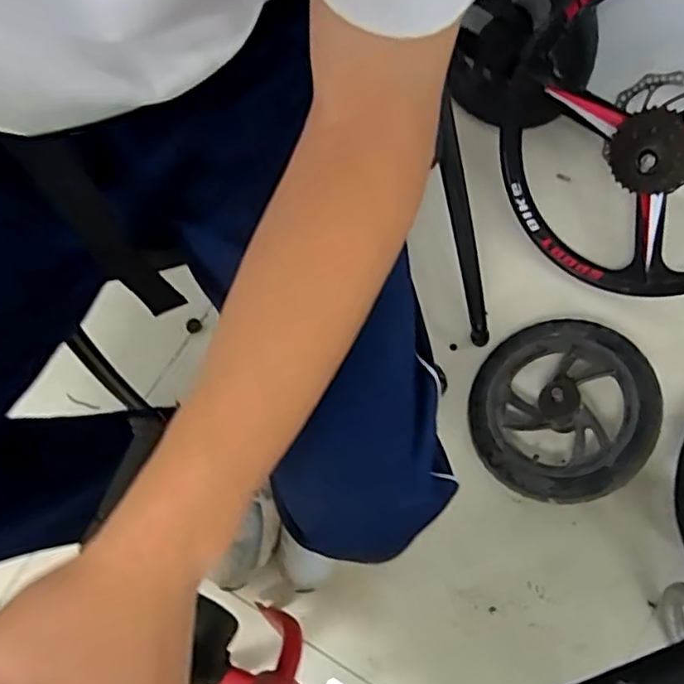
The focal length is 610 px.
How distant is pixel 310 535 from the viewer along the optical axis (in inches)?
15.82

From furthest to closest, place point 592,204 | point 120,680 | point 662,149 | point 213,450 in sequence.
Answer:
1. point 592,204
2. point 662,149
3. point 213,450
4. point 120,680

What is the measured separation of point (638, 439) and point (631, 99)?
0.47m

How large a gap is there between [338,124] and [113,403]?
83.6 cm

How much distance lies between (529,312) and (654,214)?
235 mm

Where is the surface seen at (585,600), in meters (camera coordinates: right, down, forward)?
(0.344, 0.367, 0.778)

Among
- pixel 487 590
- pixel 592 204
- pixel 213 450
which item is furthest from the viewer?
pixel 592 204

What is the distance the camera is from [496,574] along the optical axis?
0.82 m

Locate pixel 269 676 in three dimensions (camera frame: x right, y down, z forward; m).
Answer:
(-0.076, 0.355, 0.617)

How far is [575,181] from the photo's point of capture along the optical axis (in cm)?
96.3

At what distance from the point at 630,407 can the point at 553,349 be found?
146 millimetres

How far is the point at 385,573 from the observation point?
83.5 centimetres

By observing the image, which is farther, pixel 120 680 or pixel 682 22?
pixel 682 22

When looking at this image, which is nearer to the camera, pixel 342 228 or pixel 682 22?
pixel 342 228

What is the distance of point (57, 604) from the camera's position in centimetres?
25.0

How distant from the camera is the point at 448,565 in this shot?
2.722 ft

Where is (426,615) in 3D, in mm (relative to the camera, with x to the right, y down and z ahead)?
(120, 388, 804)

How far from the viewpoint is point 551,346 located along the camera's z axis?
87.4 centimetres

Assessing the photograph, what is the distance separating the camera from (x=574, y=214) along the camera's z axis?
96.0cm

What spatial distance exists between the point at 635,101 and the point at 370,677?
2.911ft

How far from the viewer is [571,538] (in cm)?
81.3

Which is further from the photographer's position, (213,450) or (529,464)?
(529,464)

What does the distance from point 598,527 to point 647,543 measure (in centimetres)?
8.3
